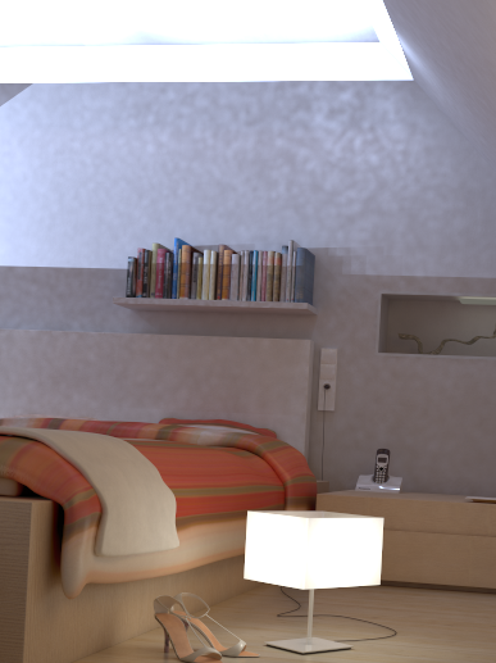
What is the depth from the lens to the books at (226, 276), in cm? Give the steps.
Edges: (229, 248), (224, 299)
Physical span across the view ≈ 23.8 cm
Span in pixels = √((229 − 224)² + (299 − 248)²) = 51 px
Focal length ≈ 1140 px
Depth = focal length × physical span ÷ span in pixels = 1140 × 23.8 ÷ 51 = 532.0 cm
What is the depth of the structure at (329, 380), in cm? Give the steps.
Edges: (329, 348), (325, 411)
Physical span across the view ≈ 29.4 cm
Span in pixels = √((329 − 325)² + (411 − 348)²) = 63 px
Depth = focal length × physical span ÷ span in pixels = 1140 × 29.4 ÷ 63 = 532.0 cm
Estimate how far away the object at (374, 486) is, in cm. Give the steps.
Edges: (356, 482), (401, 485)
Physical span across the view ≈ 19.5 cm
Span in pixels = √((401 − 356)² + (485 − 482)²) = 45 px
Depth = focal length × physical span ÷ span in pixels = 1140 × 19.5 ÷ 45 = 494.0 cm
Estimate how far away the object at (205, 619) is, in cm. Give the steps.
Edges: (178, 594), (242, 657)
Physical span across the view ≈ 21.5 cm
Span in pixels = √((242 − 178)² + (657 − 594)²) = 90 px
Depth = focal length × physical span ÷ span in pixels = 1140 × 21.5 ÷ 90 = 272.3 cm
